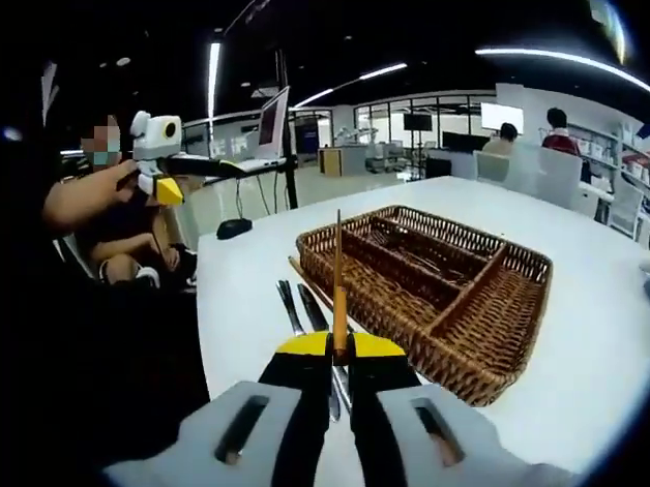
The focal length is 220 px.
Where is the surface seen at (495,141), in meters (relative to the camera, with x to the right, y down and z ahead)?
(1.772, -1.063, 1.580)

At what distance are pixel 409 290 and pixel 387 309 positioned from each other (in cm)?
9.4

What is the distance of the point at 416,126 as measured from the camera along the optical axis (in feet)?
11.439

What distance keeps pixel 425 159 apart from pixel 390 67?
216.3 centimetres

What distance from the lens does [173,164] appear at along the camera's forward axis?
0.282m

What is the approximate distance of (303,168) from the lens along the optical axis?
6133mm

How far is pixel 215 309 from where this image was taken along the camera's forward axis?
11.10 inches

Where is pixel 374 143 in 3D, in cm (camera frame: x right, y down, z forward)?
(124.7, -258.2, 510.5)

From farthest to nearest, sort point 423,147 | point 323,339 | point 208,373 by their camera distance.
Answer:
point 423,147 → point 208,373 → point 323,339

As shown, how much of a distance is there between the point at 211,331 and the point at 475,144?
529.6cm

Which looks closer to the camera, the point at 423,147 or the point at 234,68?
the point at 234,68

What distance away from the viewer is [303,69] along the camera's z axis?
11.764 feet

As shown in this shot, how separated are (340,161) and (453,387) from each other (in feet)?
17.182

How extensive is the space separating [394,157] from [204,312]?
5767 millimetres

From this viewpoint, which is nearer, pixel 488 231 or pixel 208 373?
pixel 208 373

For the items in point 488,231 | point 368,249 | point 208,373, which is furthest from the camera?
point 488,231

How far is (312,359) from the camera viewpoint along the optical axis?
0.083 m

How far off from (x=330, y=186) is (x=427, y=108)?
3.409 meters

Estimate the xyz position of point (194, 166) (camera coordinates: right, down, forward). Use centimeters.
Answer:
(-22.0, -12.4, 30.1)

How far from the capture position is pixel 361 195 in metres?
0.739

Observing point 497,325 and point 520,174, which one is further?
point 520,174

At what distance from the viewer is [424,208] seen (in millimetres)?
579

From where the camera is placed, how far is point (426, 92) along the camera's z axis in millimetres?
4175
